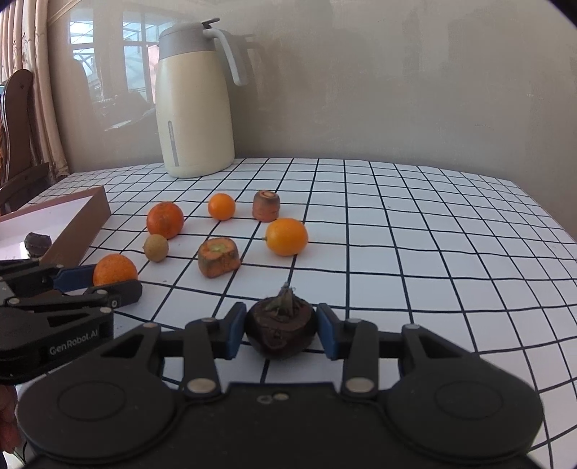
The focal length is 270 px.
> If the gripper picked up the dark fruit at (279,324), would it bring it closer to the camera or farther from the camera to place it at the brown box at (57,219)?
Farther
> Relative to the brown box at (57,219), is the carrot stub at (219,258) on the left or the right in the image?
Right
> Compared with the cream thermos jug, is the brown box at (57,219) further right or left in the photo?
Left
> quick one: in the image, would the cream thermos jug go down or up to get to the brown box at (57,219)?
Down
